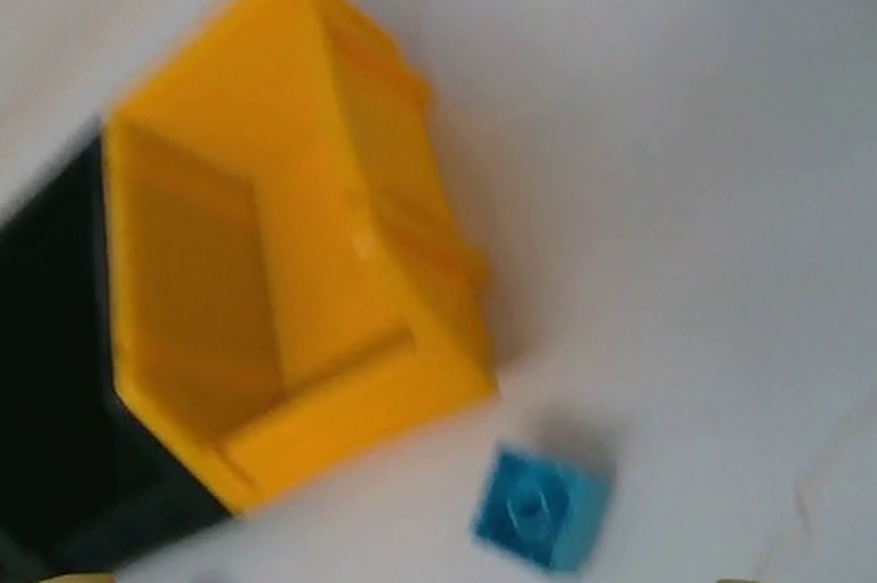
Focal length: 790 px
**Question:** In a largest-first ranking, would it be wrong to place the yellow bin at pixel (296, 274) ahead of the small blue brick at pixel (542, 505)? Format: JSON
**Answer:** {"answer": "no"}

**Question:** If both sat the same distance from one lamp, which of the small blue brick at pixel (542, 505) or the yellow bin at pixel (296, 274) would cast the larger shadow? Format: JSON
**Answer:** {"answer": "the yellow bin"}

